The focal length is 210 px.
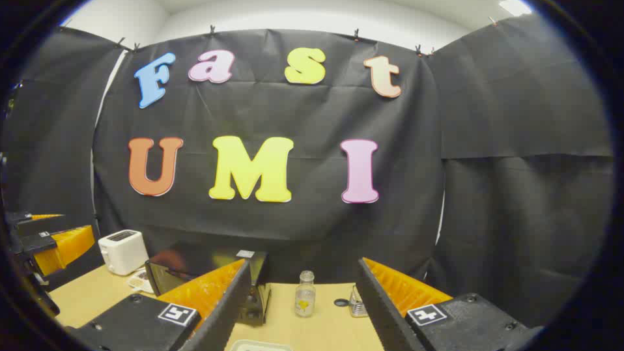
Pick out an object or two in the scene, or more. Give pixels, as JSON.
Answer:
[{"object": "tabletop", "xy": [333, 341]}]

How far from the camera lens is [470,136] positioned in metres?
0.735

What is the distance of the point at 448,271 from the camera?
2.419ft

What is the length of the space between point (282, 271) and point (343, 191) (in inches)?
18.88

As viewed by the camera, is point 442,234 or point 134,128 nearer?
point 134,128

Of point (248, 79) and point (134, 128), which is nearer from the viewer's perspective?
point (134, 128)

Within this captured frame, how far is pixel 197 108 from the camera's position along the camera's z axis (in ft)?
2.713

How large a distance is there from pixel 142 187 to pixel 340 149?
900 millimetres

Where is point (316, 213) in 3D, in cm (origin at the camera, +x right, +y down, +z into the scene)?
(2.1, 18.2, 85.7)

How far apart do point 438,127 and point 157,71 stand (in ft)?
4.960

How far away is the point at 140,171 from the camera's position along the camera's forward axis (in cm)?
68.1

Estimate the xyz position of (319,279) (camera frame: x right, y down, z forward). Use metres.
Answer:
(0.040, 0.534, 0.835)

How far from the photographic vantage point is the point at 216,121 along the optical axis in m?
0.848

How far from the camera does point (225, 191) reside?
2.735ft

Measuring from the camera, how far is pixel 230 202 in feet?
2.739

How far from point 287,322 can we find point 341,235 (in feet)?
1.582

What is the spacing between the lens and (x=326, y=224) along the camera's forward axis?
0.856 meters
